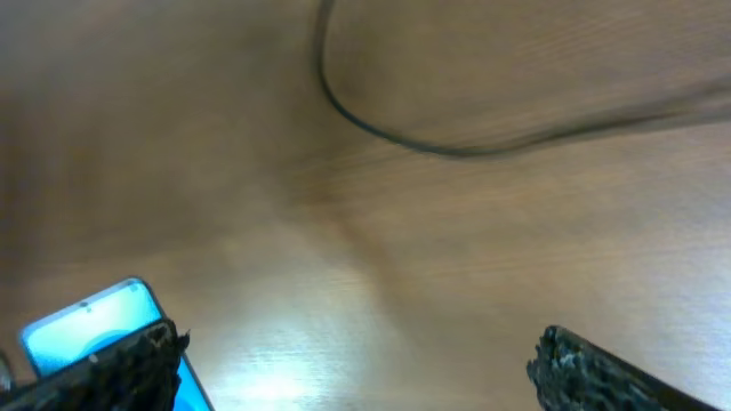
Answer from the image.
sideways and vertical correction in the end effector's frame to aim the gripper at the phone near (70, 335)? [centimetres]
18.9 cm left and 10.3 cm down

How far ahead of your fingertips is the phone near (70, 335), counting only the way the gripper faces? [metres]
0.107 m

